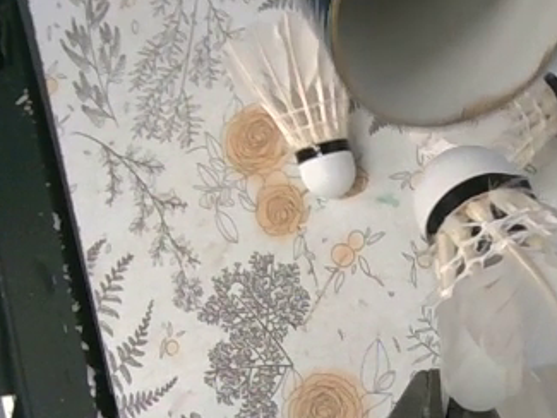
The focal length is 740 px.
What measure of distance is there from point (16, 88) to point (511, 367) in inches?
16.59

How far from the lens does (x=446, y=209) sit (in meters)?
0.16

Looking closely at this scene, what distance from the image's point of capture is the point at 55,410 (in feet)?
1.36

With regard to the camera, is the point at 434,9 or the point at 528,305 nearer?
the point at 528,305

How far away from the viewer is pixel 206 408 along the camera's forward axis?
1.247 feet

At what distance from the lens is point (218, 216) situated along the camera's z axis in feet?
1.33

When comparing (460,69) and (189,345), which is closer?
(460,69)

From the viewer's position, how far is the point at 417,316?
0.34 m

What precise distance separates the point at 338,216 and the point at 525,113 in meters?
0.11

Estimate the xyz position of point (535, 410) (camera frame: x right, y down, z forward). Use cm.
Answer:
(4.2, 3.3, 11.5)

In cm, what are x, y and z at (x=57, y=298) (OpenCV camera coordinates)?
(-11.5, 5.0, 43.3)

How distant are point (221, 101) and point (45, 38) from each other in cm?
12.5

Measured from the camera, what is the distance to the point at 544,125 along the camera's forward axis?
315 millimetres

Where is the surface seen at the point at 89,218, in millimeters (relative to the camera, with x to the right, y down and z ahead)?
(-98, 7, 437)

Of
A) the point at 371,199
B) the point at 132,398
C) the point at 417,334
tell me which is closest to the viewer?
the point at 417,334

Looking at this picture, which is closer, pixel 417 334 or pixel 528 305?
pixel 528 305

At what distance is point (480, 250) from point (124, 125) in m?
0.33

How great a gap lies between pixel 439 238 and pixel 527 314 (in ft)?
0.13

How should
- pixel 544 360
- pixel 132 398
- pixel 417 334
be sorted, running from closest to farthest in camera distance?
pixel 544 360 → pixel 417 334 → pixel 132 398

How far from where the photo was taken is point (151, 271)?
413mm

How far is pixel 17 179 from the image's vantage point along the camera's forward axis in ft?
1.52

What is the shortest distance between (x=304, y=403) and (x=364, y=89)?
0.21 meters

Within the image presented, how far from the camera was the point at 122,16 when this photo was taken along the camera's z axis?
463mm
